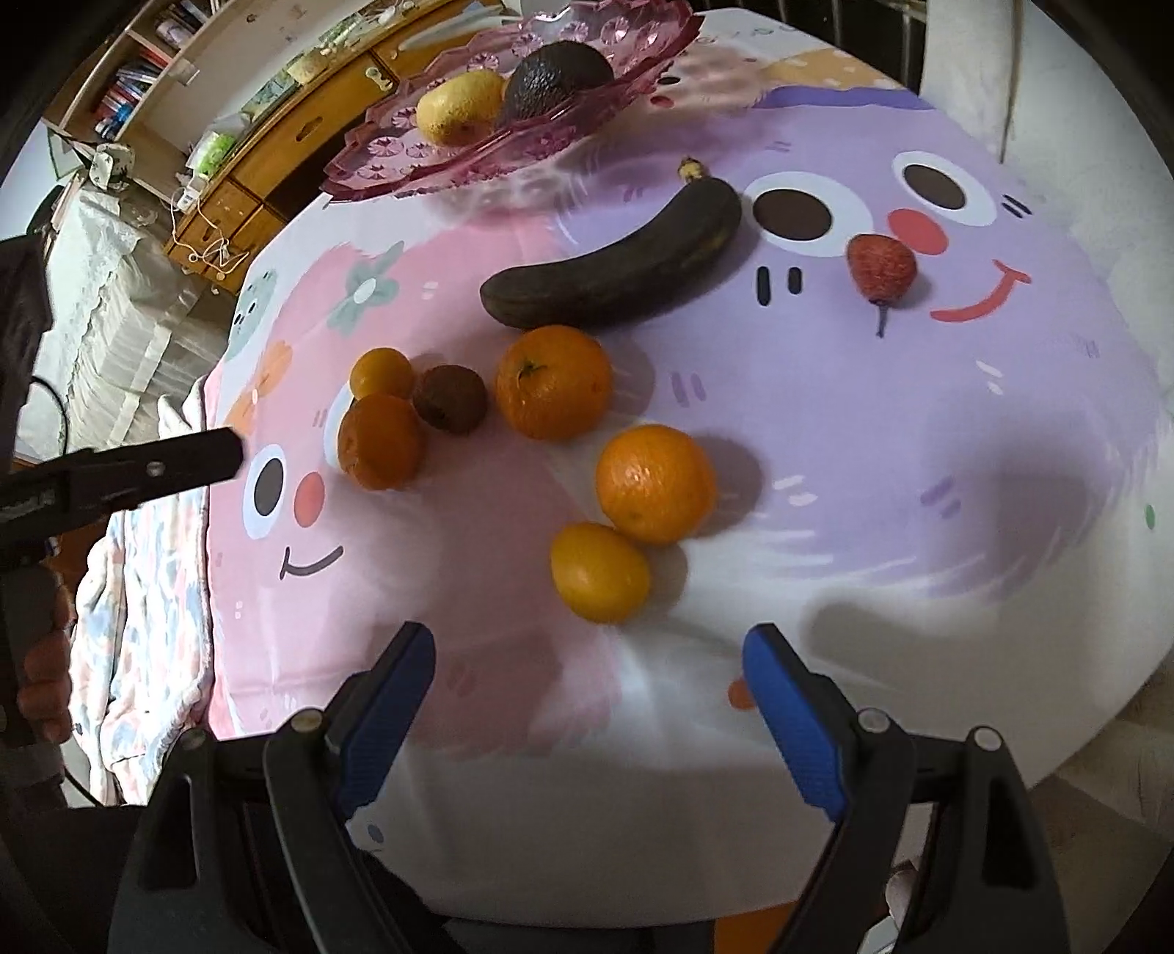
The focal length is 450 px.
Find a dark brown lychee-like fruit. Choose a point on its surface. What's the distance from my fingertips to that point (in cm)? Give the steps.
Where the fingertips would meet: at (592, 628), depth: about 12.9 cm
Dark brown lychee-like fruit: at (450, 398), depth: about 18.0 cm
Ahead = object depth - fingertip depth = 18.0 - 12.9 = 5.1 cm
Right of the fingertips: about -6.0 cm
Down from the fingertips: about -8.1 cm
Total distance = sqrt(ahead^2 + right^2 + down^2) = sqrt(5.1^2 + (-6.0)^2 + (-8.1)^2) = 11.3 cm
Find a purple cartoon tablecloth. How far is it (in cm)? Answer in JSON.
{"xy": [954, 478], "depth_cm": 12.7}
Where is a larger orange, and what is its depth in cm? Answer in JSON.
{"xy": [655, 483], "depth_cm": 13.2}
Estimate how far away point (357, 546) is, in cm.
21.3
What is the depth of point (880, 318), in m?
0.146
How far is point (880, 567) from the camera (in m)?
0.133
